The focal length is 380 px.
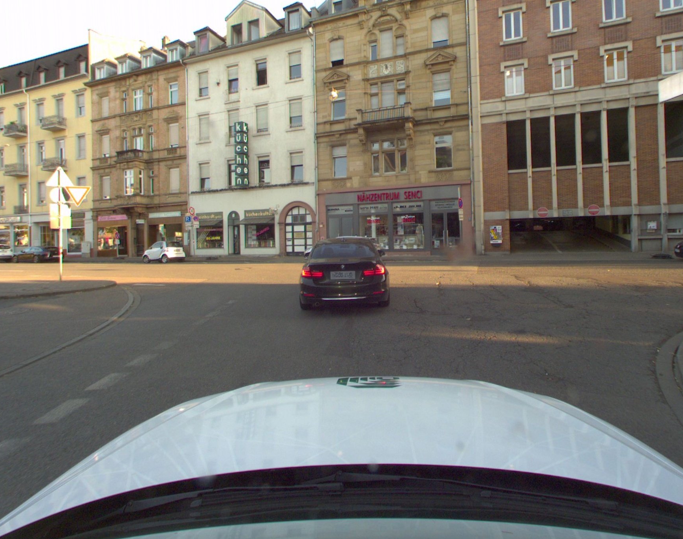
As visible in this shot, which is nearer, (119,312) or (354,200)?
(119,312)

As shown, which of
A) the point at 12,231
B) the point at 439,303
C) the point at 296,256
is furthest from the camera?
the point at 12,231

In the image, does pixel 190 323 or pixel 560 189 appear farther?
pixel 560 189

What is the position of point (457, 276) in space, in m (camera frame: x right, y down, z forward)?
(3.61, 0.21, 11.78)

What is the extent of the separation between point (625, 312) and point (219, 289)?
10.1 metres

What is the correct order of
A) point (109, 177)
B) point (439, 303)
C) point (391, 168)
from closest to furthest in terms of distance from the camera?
point (439, 303) < point (391, 168) < point (109, 177)

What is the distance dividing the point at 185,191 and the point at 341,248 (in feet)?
92.6

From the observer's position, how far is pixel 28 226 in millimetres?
40051

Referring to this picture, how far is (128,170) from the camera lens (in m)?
33.0

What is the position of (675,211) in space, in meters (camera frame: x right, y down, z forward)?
(17.59, -3.02, 18.97)

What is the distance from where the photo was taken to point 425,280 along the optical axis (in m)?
11.2

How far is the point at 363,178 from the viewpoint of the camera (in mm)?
25552

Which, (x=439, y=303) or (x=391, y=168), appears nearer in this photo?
(x=439, y=303)

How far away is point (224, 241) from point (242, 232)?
73.9 inches

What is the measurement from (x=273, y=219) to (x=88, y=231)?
19.6m

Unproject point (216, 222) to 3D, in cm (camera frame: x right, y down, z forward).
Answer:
(-963, -363, 3001)

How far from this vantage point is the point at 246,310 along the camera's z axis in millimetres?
8082

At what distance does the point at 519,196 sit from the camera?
21987mm

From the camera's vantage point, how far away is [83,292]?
1231cm

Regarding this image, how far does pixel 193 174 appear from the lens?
102ft

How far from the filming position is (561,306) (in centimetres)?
730

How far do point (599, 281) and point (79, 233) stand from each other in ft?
152

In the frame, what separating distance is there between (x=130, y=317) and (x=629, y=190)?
77.8 feet
